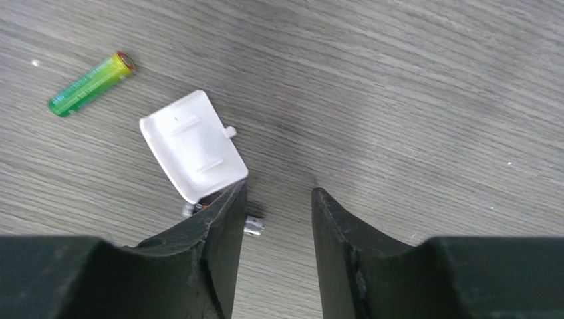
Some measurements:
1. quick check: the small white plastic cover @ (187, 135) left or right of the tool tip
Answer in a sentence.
To reach the small white plastic cover, the hand has to go left.
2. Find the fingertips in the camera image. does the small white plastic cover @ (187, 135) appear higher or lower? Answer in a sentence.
The small white plastic cover @ (187, 135) is higher in the camera image.
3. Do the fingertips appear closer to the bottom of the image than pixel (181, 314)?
No.
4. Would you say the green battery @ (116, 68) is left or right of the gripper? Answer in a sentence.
With the gripper as reference, the green battery sits to the left.
